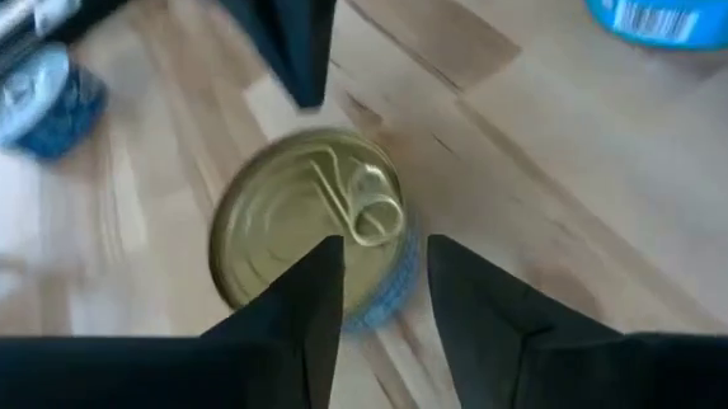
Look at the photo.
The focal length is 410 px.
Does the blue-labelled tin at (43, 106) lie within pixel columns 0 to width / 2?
yes
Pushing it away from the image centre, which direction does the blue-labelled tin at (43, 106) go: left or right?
left
